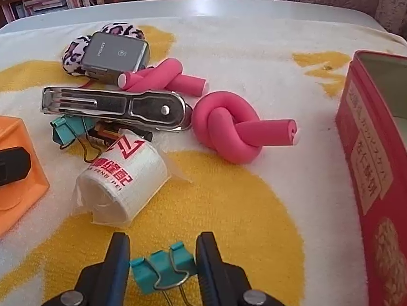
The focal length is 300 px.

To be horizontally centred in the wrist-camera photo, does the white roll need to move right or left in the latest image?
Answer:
Right.
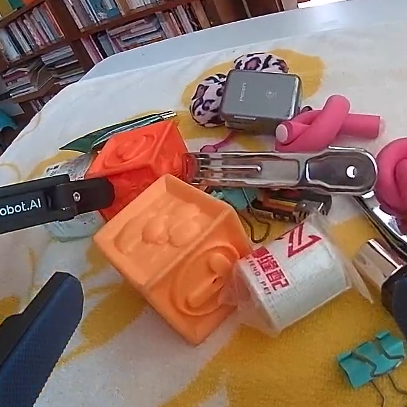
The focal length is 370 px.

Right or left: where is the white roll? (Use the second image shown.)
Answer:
Right.
